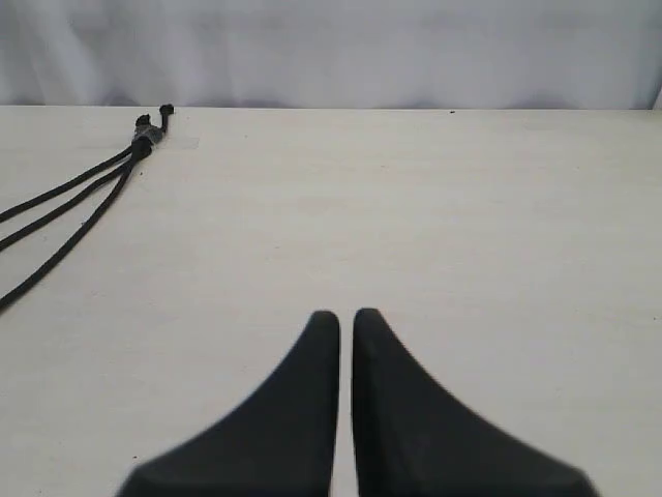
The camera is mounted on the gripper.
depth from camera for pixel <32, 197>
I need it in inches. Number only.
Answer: 20
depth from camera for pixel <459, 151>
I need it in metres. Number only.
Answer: 0.59
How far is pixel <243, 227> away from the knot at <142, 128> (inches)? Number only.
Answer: 9
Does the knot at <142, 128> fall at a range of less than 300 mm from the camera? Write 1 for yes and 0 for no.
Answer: 0
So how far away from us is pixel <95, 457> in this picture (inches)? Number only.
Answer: 11
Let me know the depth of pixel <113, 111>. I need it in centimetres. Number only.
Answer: 69
